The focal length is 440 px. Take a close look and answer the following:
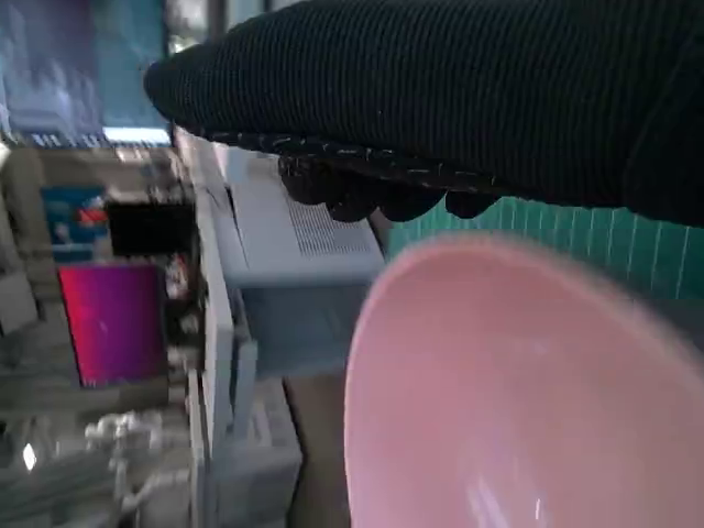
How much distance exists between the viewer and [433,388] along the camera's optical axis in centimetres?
16.3

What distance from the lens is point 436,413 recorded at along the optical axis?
0.167 metres

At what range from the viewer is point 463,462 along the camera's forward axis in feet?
0.556

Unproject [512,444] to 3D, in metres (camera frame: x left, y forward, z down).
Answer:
(-0.058, 0.158, 0.065)

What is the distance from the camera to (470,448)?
0.549 feet

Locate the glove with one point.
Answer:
[462,99]

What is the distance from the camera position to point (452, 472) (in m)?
0.171

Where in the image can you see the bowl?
(528, 397)

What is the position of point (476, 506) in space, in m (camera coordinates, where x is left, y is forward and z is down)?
(-0.048, 0.168, 0.093)

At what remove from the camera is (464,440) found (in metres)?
0.167

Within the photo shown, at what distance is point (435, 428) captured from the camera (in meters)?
0.170

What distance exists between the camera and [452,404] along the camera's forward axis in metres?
0.164
